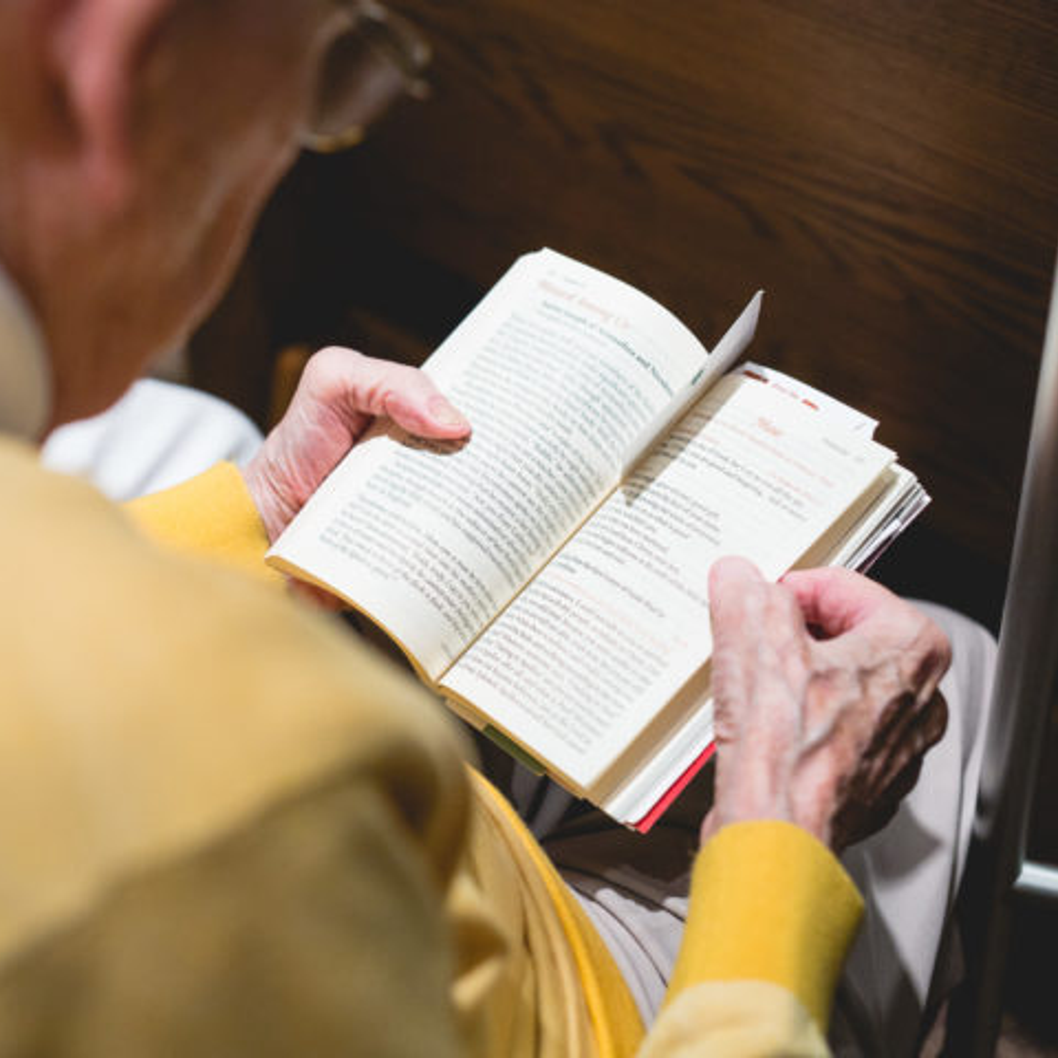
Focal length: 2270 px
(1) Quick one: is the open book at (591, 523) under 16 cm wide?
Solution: no
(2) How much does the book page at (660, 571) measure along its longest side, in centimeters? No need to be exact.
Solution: 17
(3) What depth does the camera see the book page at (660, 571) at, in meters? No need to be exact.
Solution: 0.89
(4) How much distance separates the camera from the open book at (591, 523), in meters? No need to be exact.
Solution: 0.92
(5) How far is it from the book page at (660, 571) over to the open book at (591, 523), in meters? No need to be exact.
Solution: 0.04
